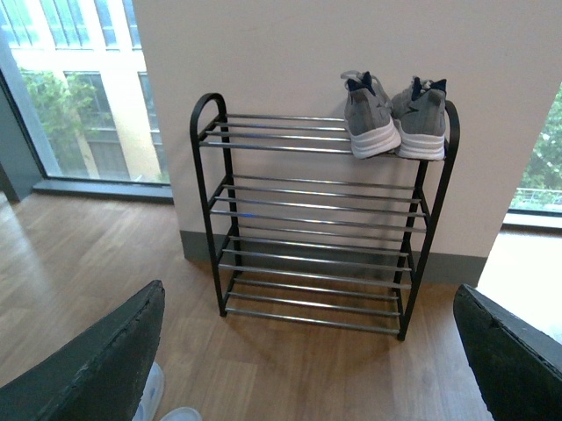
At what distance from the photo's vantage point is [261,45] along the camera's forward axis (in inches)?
28.23

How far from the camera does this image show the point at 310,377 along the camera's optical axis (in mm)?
796

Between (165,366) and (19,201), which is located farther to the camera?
(19,201)

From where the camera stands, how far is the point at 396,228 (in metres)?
0.884

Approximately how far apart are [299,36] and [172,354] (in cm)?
77.9

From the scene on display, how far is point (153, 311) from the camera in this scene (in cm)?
9.0

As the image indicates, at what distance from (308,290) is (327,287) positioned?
56mm

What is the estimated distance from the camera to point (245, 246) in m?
1.021

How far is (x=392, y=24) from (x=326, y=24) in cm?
12.5

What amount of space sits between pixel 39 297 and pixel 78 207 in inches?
20.58

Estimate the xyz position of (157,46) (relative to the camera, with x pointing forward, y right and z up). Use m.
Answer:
(0.756, -0.269, 0.366)

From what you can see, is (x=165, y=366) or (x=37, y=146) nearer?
(x=165, y=366)

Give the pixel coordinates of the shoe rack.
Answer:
[290,146]

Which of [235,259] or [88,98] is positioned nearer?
[235,259]

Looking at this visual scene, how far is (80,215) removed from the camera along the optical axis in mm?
1434

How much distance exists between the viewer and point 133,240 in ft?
4.185

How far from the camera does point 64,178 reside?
161.8 centimetres

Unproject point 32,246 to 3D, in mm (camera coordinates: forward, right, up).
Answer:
(1275, -918, -119)
